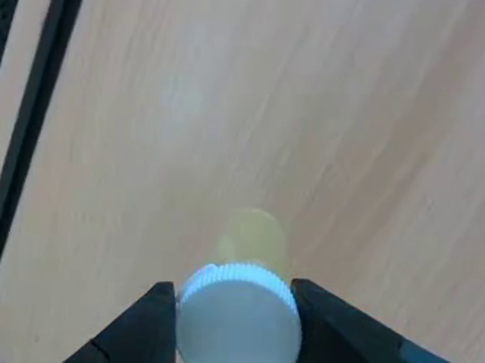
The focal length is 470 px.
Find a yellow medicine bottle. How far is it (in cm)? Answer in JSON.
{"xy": [242, 325], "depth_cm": 9.1}
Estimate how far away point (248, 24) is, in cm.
16.9
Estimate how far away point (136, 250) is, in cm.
19.0
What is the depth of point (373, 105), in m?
0.167
